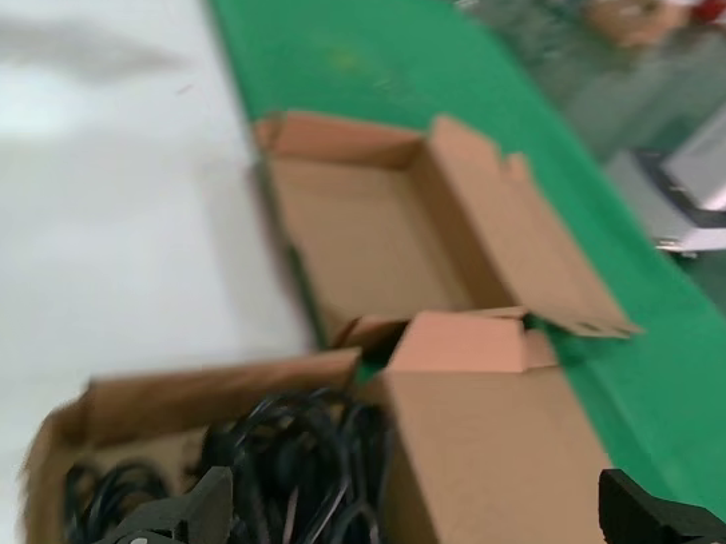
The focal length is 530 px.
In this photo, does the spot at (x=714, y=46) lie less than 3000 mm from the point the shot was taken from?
No

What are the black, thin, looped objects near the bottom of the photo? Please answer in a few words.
A bundle of black cables

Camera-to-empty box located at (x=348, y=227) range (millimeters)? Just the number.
526

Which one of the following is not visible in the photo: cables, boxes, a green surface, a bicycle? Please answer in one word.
Bicycle

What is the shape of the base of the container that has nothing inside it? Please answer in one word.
Rectangular

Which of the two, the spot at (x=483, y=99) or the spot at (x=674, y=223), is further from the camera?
spot at (x=674, y=223)

